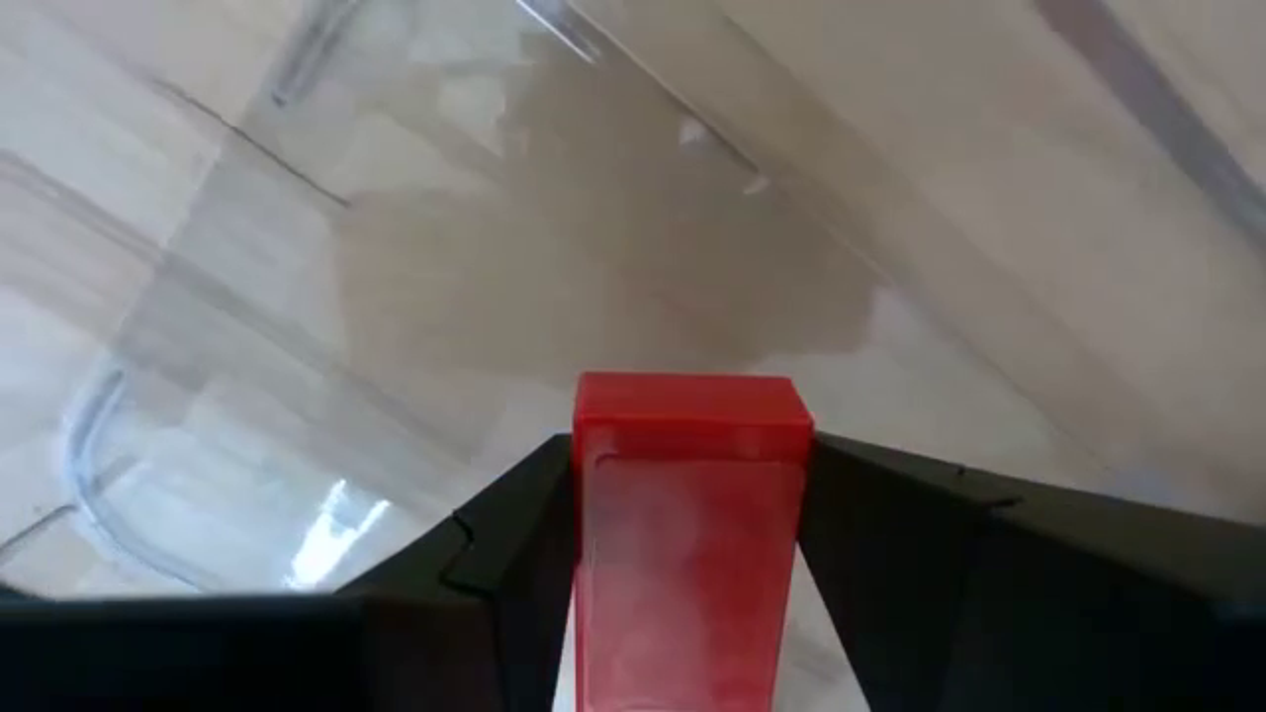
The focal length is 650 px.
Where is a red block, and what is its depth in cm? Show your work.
Location: (687, 442)
Edge pixels: (584, 542), (794, 542)
Apparent size = 794 − 584 = 210 px
Physical size ≈ 3.2 cm
Distance from the camera = focal length × physical size / apparent size = 650 × 3.2 / 210 = 9.9 cm
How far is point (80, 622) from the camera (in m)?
0.034
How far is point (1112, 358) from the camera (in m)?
0.136
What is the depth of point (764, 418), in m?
0.092
